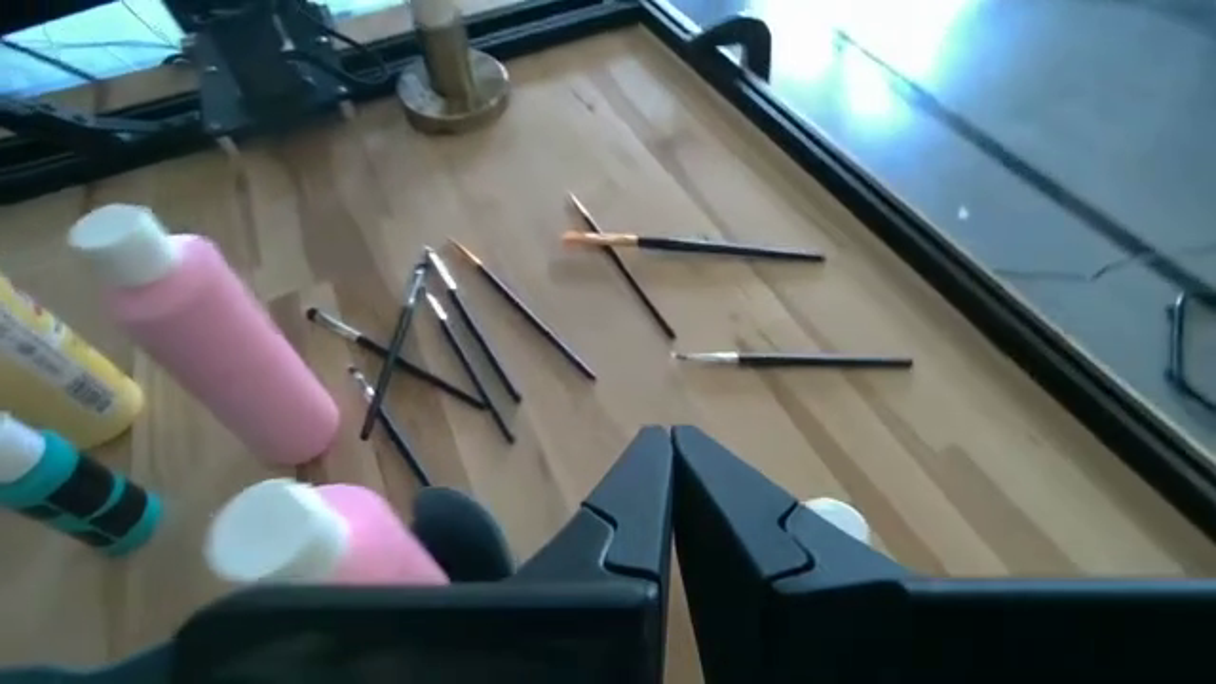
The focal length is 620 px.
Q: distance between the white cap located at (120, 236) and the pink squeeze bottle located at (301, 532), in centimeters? 16.2 cm
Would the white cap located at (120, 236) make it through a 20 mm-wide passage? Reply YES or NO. NO
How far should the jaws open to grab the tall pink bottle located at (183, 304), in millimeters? 47 mm
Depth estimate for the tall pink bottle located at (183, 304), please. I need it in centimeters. 24.8 cm
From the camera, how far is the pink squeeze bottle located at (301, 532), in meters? 0.152 m
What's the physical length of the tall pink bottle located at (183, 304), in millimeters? 159 mm
